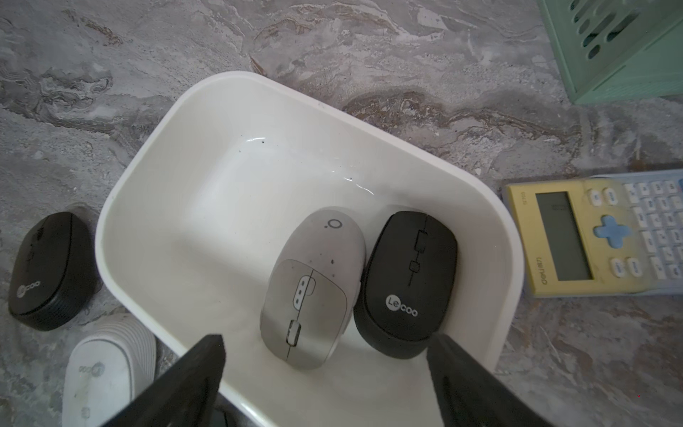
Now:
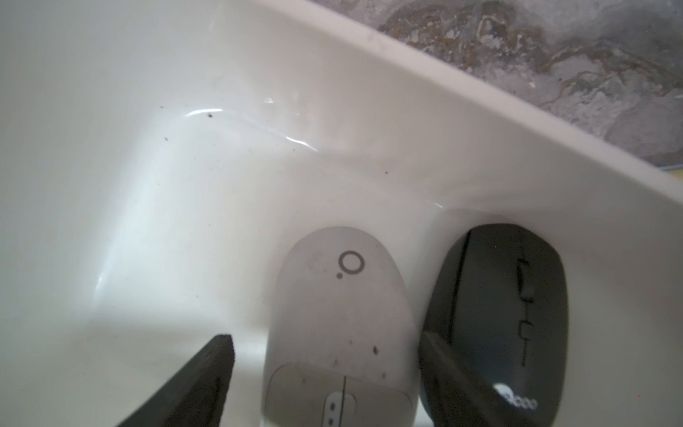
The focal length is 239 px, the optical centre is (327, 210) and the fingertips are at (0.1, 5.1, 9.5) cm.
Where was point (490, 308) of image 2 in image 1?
[395, 253]
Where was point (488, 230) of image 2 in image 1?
[406, 213]
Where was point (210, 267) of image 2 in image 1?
[246, 218]
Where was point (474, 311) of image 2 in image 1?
[385, 254]
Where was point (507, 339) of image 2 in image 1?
[401, 269]
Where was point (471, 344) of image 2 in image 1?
[379, 268]
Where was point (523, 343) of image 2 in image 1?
[411, 273]
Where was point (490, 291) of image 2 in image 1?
[397, 244]
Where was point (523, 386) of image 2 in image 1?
[407, 299]
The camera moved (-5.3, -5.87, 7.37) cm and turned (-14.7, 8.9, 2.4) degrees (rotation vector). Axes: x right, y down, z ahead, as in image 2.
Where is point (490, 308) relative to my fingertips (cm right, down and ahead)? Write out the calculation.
In image 1: (395, 253)
Lens distortion: small
With the camera's turn undone = (395, 253) rotated by (14.7, -8.9, -2.4) degrees = (356, 189)
Shift in x = 356 - 490 = -134 px
Pixels from centre = 356 - 327 = 29 px
Depth = (focal length * move right - pixels from centre * move ahead) / shift = (239 * (-5.3) - 29 * 7.37) / (-134) = (-1266.7 - 213.73) / (-134) = -1480.43 / (-134) = 11.0 cm
Right of the camera ≈ 7.5 cm
Down from the camera ≈ 4.2 cm
From the fingertips = (right, down, depth) - fingertips = (7.5, 4.2, 11.0) - (0.1, 5.1, 9.5) = (7.4, -0.9, 1.5) cm
Would closing now pinch that exact spot? no
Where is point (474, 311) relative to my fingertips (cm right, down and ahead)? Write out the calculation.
In image 1: (385, 254)
Lens distortion: small
With the camera's turn undone = (385, 254) rotated by (14.7, -8.9, -2.4) degrees = (347, 190)
Shift in x = 347 - 474 = -127 px
Pixels from centre = 347 - 327 = 20 px
Depth = (focal length * move right - pixels from centre * move ahead) / shift = (239 * (-5.3) - 20 * 7.37) / (-127) = (-1266.7 - 147.4) / (-127) = -1414.1 / (-127) = 11.1 cm
Right of the camera ≈ 6.8 cm
Down from the camera ≈ 4.4 cm
From the fingertips = (right, down, depth) - fingertips = (6.8, 4.4, 11.1) - (0.1, 5.1, 9.5) = (6.7, -0.7, 1.6) cm
Would closing now pinch that exact spot? no
